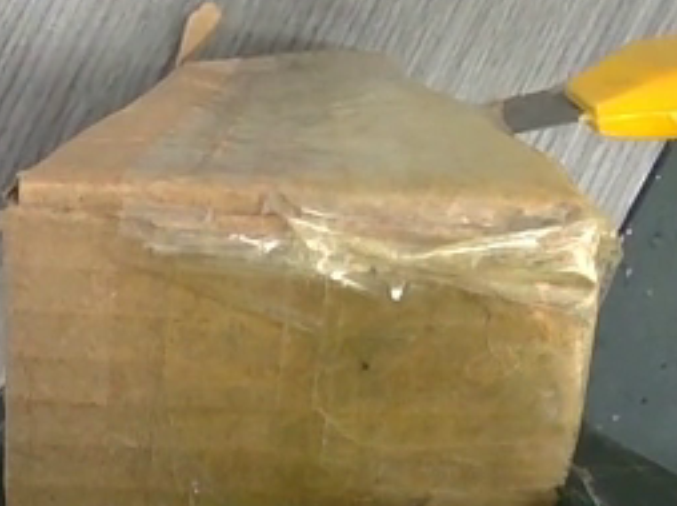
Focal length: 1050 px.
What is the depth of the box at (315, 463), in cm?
9.4
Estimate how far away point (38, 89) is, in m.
0.251
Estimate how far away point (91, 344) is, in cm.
9.0
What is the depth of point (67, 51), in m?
0.251
